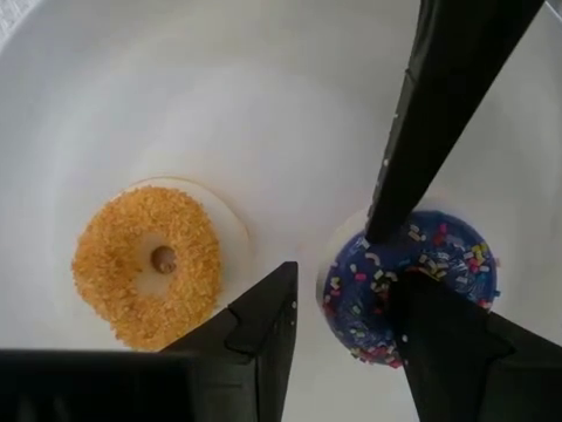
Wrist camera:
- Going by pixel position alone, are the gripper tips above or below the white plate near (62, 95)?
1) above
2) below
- 2)
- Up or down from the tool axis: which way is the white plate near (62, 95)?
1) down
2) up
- 2)
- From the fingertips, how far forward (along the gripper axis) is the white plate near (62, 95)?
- 1.9cm.
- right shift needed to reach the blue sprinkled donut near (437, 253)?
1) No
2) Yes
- 2)
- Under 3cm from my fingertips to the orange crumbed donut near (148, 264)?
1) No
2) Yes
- 1)
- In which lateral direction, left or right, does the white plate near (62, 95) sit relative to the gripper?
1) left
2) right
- 1)
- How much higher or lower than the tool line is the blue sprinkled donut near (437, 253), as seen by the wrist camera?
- Up 1.5cm.
